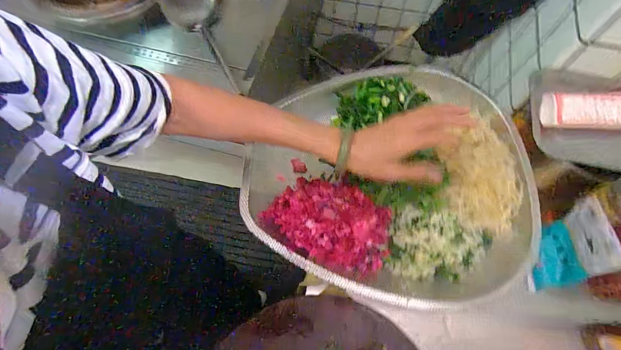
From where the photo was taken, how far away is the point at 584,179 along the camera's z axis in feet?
1.83

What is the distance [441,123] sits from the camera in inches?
14.84

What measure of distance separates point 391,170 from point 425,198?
0.09 metres

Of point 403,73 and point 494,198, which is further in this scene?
point 403,73

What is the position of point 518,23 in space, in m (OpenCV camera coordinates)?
(0.500, -0.363, 0.766)

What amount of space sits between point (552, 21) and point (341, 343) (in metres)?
0.78

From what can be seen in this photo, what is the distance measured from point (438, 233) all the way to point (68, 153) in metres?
0.44

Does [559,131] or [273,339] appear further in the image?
[559,131]

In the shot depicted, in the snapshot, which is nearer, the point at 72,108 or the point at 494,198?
the point at 72,108

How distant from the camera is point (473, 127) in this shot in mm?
385

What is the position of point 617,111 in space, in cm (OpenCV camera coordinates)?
(53.2, -11.0, 55.1)

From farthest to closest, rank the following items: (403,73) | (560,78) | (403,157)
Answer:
(560,78) > (403,73) > (403,157)

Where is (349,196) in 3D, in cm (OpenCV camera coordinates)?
(5.8, 3.2, 48.1)

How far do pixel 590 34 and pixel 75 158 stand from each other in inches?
30.05

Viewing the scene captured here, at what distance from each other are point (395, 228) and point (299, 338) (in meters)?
0.23

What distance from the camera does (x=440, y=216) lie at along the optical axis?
45.4 cm

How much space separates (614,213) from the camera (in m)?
0.53

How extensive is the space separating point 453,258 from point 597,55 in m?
0.47

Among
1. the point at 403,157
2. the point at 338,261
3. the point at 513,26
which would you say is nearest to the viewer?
the point at 403,157

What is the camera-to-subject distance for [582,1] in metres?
0.57

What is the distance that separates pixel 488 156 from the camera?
497mm

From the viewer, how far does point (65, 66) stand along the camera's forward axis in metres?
0.24

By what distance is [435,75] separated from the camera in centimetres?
57.3
